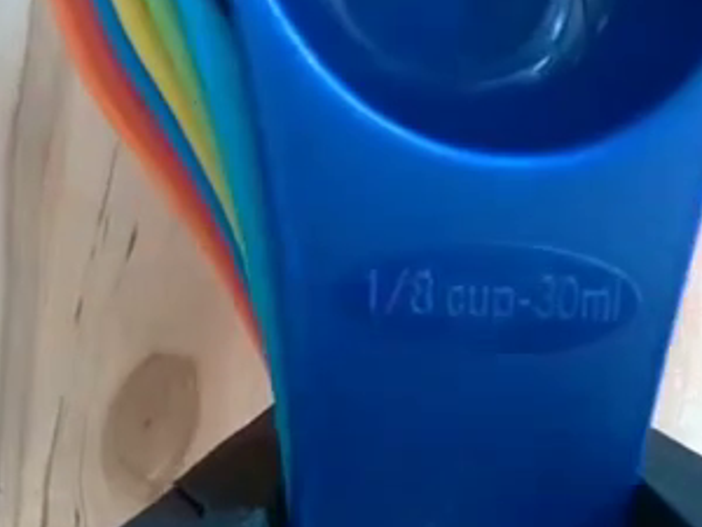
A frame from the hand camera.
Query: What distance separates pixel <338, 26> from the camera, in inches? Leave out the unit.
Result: 2.6
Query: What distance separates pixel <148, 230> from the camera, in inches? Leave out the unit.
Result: 5.7
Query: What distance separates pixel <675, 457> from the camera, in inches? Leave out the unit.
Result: 3.1
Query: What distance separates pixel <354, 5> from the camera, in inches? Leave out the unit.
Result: 2.7
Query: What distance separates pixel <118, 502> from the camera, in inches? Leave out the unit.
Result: 5.6
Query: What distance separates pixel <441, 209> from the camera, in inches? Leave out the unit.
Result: 2.4
